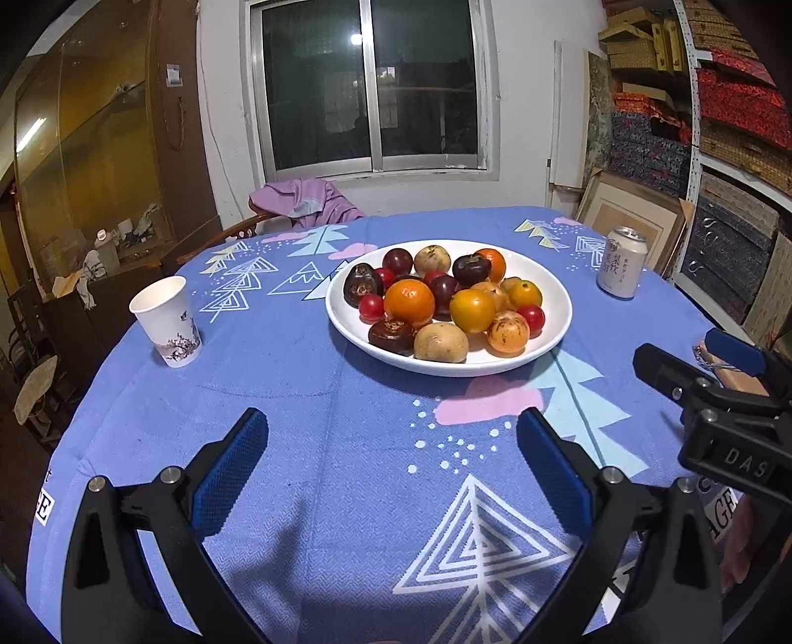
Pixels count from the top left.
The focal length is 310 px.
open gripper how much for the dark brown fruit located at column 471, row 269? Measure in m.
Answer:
0.039 m
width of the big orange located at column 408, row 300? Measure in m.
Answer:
0.045 m
